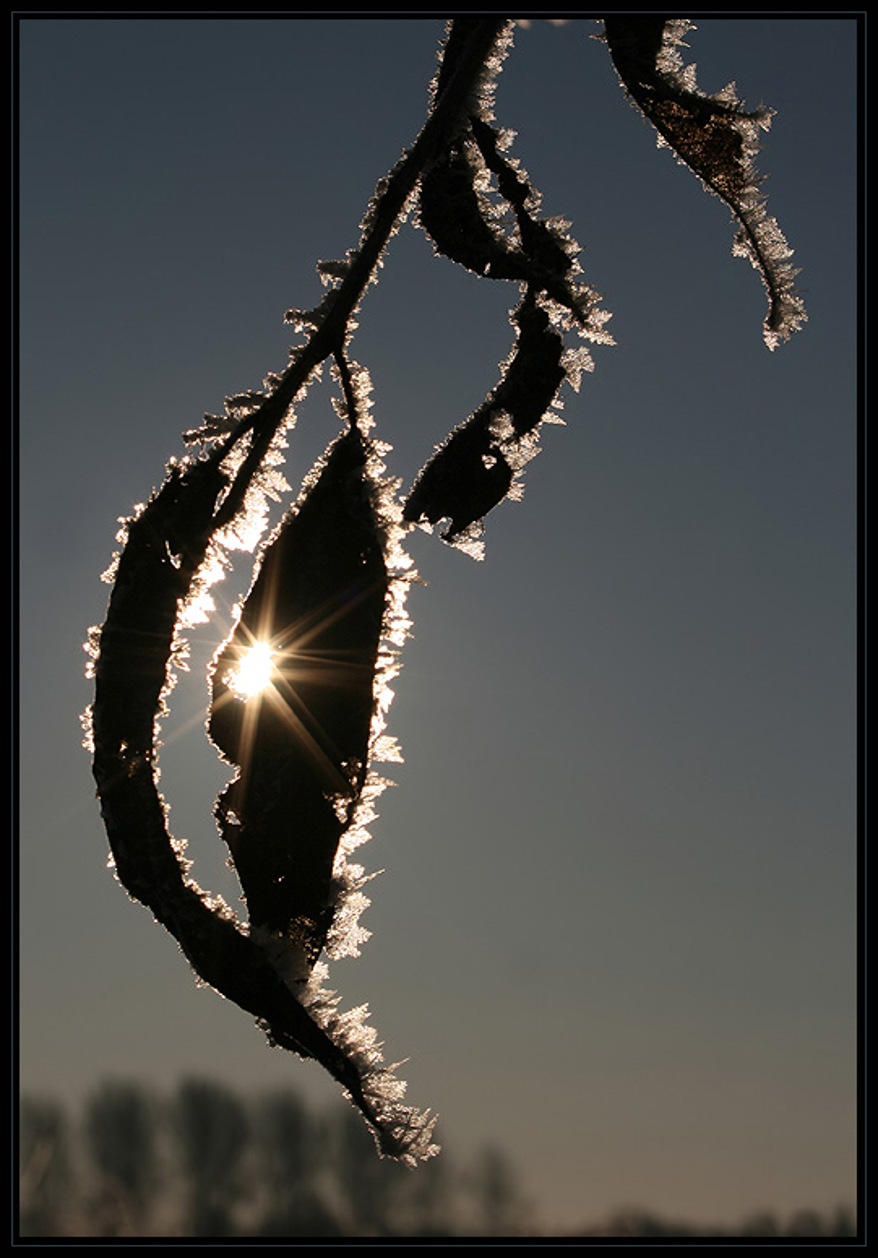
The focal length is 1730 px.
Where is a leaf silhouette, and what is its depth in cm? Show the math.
Position in the image: (302, 700)
Opposite edges: (302, 973), (346, 432)
Size in pixels = √((346 − 302)² + (973 − 432)²) = 543 px
Actual size ≈ 5.0 cm
Depth = focal length × actual size ÷ size in pixels = 1730 × 5.0 ÷ 543 = 15.9 cm
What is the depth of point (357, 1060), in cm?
15.6
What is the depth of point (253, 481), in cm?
16.5
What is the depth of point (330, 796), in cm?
15.8
